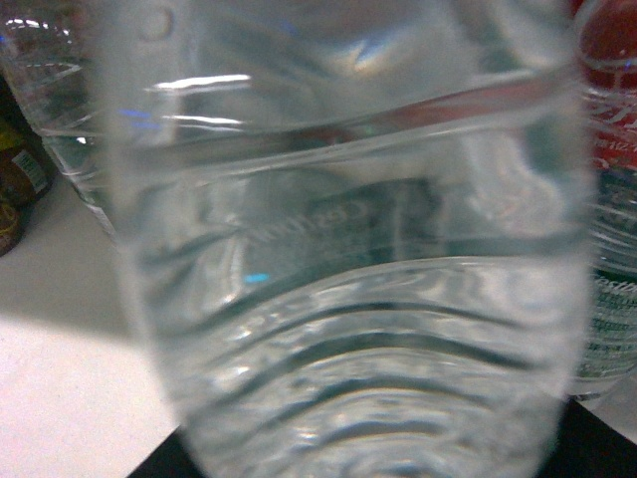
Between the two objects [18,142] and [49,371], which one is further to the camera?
[18,142]

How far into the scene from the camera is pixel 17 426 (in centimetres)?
22.0

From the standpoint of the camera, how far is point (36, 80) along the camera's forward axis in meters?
0.14

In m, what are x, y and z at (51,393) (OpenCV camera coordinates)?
(-0.160, 0.086, 0.232)

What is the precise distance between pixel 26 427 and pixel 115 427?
2.05 inches

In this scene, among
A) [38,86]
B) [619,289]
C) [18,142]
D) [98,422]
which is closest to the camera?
[619,289]

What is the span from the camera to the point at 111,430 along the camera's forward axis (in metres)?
0.21

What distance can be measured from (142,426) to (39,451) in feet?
0.18

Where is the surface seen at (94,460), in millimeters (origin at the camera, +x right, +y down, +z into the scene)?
(-118, 109, 203)

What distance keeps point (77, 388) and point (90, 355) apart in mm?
22

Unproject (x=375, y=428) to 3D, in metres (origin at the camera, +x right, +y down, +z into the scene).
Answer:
(0.010, 0.038, 0.083)

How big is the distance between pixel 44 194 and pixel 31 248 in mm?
68

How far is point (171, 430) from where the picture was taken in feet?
0.66

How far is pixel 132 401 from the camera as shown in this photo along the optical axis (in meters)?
0.22

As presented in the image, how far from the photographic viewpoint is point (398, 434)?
0.08 m

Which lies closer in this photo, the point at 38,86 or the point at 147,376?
the point at 38,86

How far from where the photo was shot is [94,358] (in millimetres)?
246

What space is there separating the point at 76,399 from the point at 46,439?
22 millimetres

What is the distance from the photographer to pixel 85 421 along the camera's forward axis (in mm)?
218

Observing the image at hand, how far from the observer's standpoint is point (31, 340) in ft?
0.85

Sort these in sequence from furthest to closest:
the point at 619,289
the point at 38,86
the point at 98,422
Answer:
the point at 98,422, the point at 38,86, the point at 619,289

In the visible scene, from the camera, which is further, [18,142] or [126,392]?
[18,142]

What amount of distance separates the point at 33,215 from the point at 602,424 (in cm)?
42.0
